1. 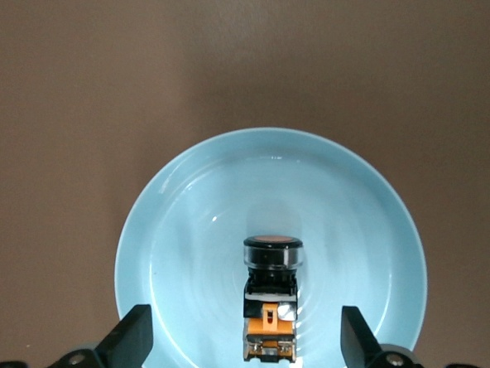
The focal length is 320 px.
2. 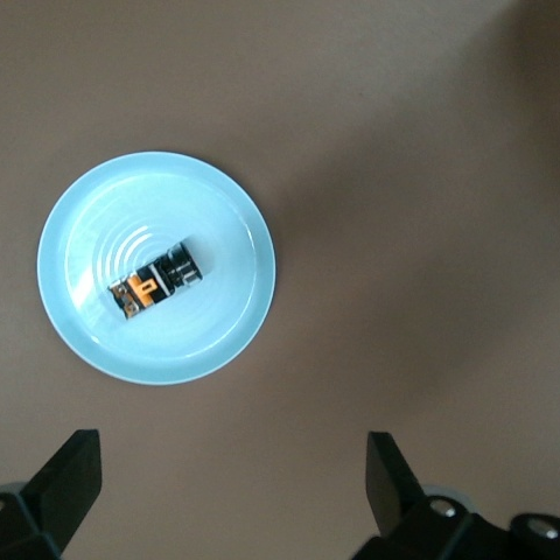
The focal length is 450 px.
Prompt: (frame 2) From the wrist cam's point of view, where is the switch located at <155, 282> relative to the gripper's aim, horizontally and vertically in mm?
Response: left by 71 mm, up by 48 mm

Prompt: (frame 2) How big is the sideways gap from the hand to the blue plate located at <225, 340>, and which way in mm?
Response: left by 21 mm

